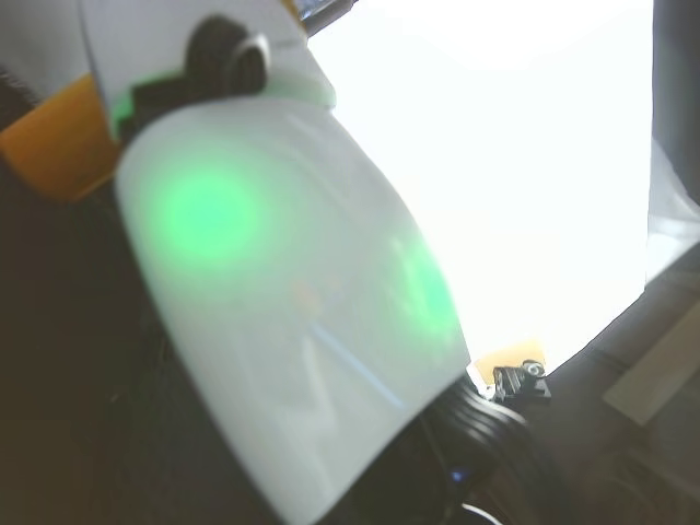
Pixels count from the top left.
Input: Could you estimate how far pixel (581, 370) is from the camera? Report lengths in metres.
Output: 1.927
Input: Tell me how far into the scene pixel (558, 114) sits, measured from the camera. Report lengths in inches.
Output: 16.0
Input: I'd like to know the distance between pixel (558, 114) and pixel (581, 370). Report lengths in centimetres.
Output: 189.5
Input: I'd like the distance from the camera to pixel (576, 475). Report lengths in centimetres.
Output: 184.3
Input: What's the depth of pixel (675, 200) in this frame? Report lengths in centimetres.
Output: 56.5
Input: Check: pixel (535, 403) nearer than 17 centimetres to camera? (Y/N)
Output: N
